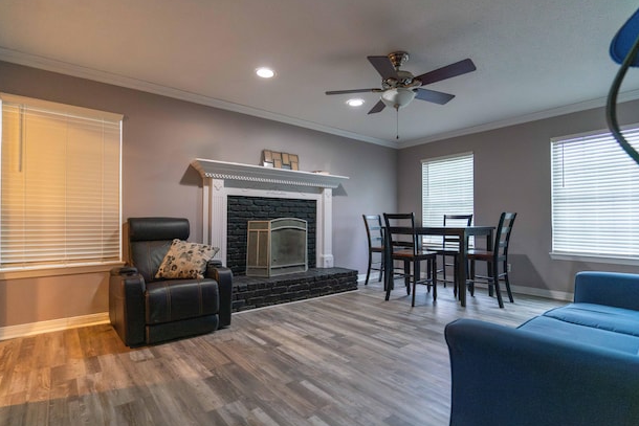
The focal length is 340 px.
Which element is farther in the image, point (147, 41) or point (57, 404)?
point (147, 41)

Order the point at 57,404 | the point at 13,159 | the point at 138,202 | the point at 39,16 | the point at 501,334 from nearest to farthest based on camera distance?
1. the point at 501,334
2. the point at 57,404
3. the point at 39,16
4. the point at 13,159
5. the point at 138,202

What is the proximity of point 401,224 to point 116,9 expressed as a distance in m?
5.10

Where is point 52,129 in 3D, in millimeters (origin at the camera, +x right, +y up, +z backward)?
(-2449, 770, -3039)

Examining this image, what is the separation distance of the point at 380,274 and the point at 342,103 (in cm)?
261

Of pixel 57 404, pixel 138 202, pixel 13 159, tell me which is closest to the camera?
pixel 57 404

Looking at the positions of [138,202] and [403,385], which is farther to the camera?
[138,202]

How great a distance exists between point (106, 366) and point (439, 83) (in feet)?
12.6

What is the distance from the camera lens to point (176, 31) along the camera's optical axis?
2.53 metres

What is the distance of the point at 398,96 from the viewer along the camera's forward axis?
2900 mm

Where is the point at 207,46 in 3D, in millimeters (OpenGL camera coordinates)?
(-921, 1375, -2744)

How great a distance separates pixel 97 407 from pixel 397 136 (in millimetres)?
4862

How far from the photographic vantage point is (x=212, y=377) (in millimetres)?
2152

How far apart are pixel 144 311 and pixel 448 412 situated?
88.8 inches

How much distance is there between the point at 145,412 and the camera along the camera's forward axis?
1.77m

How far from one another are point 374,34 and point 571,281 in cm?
385

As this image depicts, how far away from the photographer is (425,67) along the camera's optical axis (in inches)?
124

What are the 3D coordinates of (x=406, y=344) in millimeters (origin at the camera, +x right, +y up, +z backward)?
(694, -1048, -2689)

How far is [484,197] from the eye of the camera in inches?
199

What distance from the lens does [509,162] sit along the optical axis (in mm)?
4771

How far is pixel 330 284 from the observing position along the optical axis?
442 cm

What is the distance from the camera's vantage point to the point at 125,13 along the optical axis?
2.30 metres

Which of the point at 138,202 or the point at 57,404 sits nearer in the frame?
the point at 57,404
